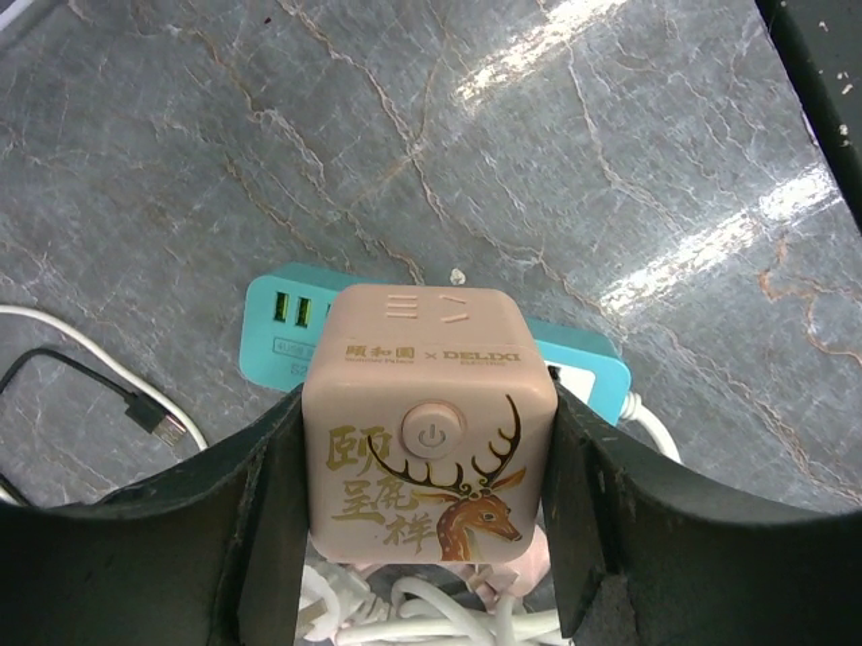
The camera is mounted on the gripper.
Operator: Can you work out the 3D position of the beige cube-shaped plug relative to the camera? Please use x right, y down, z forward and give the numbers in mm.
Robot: [-2, 15, 110]
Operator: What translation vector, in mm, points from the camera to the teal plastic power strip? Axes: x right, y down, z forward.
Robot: [-60, -9, 214]
